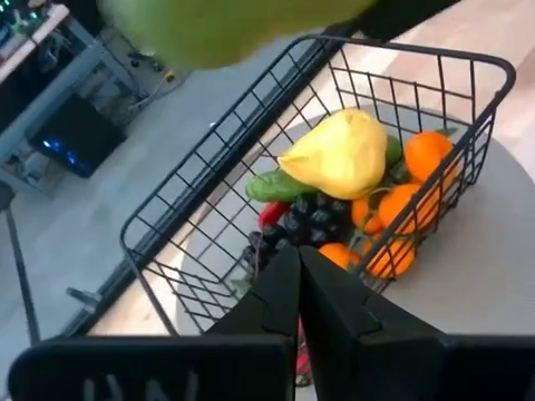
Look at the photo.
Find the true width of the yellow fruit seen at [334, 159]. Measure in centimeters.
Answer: That'd be about 7.7 cm.
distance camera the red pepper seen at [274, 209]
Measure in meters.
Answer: I'd say 0.403 m.
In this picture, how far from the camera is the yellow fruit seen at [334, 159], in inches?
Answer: The yellow fruit seen at [334, 159] sits about 12.0 in away.
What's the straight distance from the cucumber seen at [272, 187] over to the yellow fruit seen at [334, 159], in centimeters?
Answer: ~8.7 cm
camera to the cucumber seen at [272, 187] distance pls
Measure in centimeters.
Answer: The cucumber seen at [272, 187] sits about 37.3 cm away.
